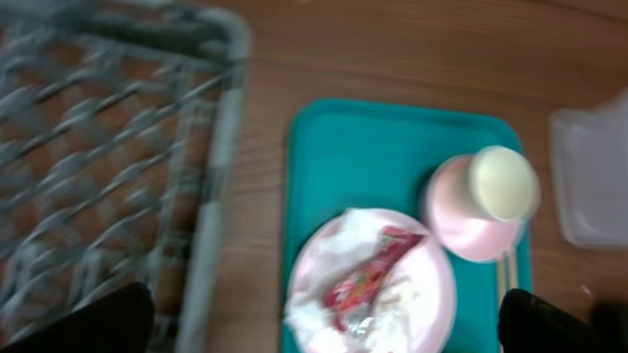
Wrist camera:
Operator: Between the spot at (540, 312) and the spot at (63, 95), which is nearer the lens?
Robot: The spot at (540, 312).
Operator: camera to the spot at (154, 179) distance pls
Robot: 0.363 m.
Operator: dist the spot at (452, 226) to the spot at (154, 179)?
Robot: 0.314 m.
Operator: What's the distance from my viewpoint to the spot at (329, 114)?
Robot: 0.426 m.
Operator: Now determine: the spot at (289, 233) or the spot at (129, 10), which is farther from the camera?
Robot: The spot at (289, 233).
Operator: What distance is there between the spot at (289, 233) and the spot at (540, 312)?
Robot: 0.317 m.
Operator: What's the range from the camera to the spot at (452, 226)?
Robot: 0.389 m.
